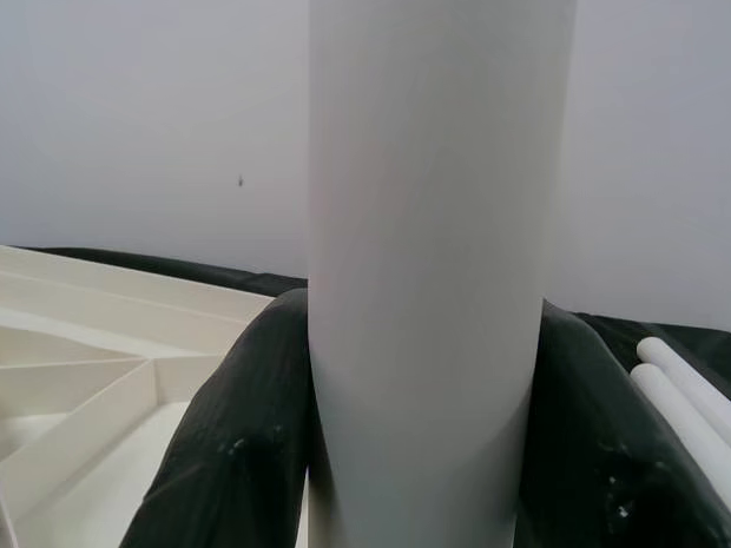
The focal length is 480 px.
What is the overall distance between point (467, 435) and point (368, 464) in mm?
14

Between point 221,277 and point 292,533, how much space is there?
443mm

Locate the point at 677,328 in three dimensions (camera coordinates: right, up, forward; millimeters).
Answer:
(300, -52, 457)

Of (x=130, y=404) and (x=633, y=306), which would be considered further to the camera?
(x=633, y=306)

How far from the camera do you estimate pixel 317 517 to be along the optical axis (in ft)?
0.241

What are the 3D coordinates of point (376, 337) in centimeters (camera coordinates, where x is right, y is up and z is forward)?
(0.1, -0.8, 6.1)

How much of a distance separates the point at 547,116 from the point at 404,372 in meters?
0.037

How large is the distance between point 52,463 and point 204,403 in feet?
0.698

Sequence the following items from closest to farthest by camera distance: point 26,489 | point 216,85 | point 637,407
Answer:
point 637,407, point 26,489, point 216,85

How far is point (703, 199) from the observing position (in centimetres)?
42.7

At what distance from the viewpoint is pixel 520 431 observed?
69 millimetres

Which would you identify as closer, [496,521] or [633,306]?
[496,521]

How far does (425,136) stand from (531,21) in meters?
0.018

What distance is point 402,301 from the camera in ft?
0.194

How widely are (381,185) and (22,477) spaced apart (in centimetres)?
23.3

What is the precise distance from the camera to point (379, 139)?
2.25 inches

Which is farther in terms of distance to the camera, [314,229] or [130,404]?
[130,404]

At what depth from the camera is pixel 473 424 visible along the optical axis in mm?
63

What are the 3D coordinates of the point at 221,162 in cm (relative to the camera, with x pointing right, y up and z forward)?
(-14.5, 11.2, 47.9)

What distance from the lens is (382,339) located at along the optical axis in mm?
61

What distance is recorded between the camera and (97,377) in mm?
274

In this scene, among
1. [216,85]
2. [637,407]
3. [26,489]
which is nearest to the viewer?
[637,407]

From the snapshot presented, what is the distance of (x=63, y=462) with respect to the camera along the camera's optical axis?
0.737 feet
